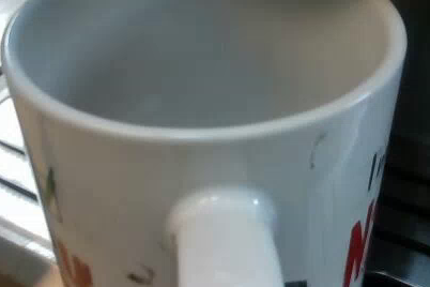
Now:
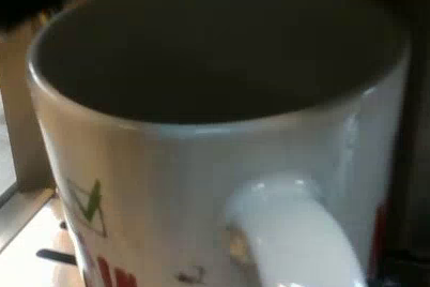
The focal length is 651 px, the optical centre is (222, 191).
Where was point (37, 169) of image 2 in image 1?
hidden
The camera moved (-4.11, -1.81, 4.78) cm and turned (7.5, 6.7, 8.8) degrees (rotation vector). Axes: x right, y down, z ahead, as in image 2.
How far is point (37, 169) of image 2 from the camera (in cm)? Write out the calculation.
Same point in image 1: hidden, so can't triangulate
Depth by eye ≈ 26.6 cm
